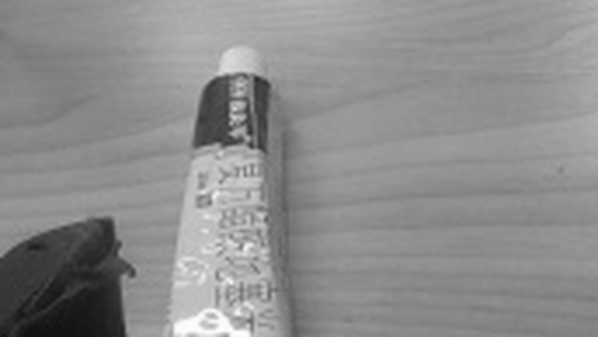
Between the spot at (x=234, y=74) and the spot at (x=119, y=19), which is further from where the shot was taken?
the spot at (x=119, y=19)
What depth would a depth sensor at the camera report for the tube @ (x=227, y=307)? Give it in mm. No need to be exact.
150 millimetres
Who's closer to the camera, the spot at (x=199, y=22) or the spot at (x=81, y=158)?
the spot at (x=81, y=158)
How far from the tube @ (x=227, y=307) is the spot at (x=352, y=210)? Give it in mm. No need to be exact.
43 millimetres
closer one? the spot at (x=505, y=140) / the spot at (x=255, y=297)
the spot at (x=255, y=297)
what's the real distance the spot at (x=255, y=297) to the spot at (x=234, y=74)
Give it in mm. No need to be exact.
75 millimetres
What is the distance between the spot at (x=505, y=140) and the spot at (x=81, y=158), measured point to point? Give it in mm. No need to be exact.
124 millimetres
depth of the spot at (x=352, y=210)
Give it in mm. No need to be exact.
178 millimetres
